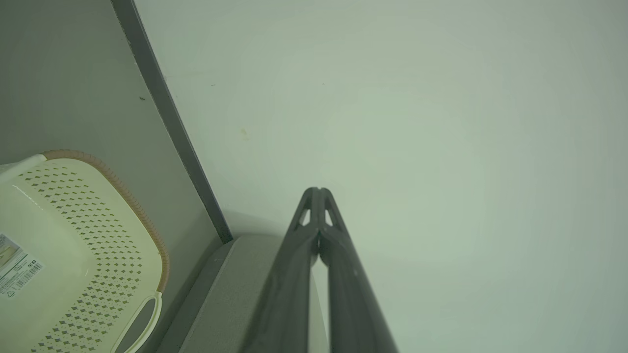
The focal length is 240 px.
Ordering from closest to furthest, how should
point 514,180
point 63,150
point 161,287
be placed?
point 63,150
point 161,287
point 514,180

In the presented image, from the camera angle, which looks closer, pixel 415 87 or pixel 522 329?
pixel 415 87

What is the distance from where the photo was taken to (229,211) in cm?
75.2

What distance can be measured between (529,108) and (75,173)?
0.82 metres

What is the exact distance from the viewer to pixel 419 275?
81.2cm

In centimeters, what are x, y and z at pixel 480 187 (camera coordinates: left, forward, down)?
(-42.5, 60.1, 0.0)

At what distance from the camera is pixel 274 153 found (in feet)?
2.03

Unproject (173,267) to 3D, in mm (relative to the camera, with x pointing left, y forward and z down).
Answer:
(390, 636, 220)

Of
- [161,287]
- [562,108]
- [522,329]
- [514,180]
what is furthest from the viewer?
[522,329]

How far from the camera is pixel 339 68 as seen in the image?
0.49 m

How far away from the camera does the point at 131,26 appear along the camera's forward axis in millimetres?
480

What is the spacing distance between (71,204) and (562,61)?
91.3 cm

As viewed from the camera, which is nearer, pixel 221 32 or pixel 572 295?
pixel 221 32

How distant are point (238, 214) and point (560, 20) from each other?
87.5 cm

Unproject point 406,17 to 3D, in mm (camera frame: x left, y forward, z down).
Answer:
(-171, 432, -319)

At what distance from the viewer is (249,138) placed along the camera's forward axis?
0.60 m

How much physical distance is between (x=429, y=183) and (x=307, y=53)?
17.02 inches

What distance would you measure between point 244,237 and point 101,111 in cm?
50.4

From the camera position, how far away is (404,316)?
0.96 m

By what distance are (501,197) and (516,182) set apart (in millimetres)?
53

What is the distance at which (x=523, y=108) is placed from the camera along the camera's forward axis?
0.48 m

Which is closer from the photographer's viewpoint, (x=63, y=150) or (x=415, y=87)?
(x=63, y=150)

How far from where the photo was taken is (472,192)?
61.2 centimetres
